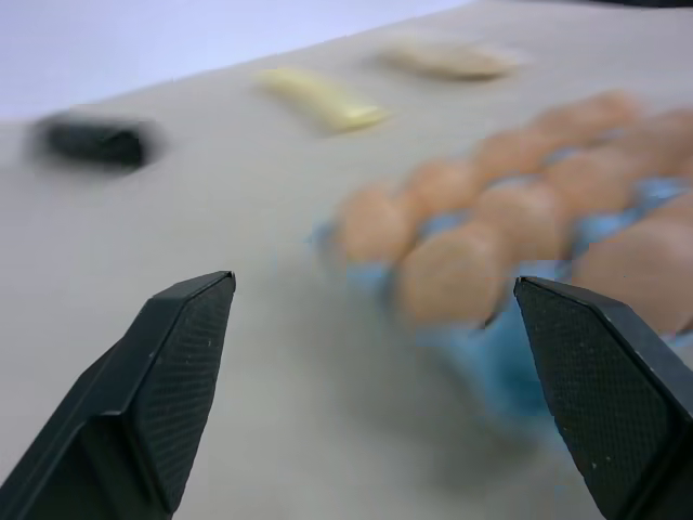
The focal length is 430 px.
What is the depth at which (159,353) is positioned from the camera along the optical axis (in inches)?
2.52

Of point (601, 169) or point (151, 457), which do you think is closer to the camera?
point (151, 457)

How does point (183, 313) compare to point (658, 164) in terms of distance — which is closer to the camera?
point (183, 313)

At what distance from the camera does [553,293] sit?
0.087m

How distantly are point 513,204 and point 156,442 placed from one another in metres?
0.159

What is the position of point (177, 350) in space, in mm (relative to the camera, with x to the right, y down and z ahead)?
(-28, 14, 69)

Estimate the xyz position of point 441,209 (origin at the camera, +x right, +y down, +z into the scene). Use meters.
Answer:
(0.045, -0.025, 0.202)

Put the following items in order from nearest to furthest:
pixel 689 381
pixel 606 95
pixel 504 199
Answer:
pixel 689 381
pixel 504 199
pixel 606 95

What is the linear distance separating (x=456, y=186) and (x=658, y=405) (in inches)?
6.25

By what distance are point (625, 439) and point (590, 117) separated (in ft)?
0.781

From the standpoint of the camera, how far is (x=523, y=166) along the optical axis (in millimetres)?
215

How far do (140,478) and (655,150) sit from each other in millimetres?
254

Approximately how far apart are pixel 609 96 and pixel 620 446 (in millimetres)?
263

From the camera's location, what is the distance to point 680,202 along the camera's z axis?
0.170 metres

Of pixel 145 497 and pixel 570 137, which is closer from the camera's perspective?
pixel 145 497

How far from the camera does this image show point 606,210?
0.604ft

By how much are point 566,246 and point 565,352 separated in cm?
10.9

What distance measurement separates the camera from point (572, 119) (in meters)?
0.244

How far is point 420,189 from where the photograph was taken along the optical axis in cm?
20.7

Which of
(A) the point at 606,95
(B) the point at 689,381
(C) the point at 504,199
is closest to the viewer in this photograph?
(B) the point at 689,381

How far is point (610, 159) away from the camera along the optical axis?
0.204 m

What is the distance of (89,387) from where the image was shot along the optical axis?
6.0 cm

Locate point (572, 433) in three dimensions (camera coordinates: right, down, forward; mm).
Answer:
(42, 32, 78)
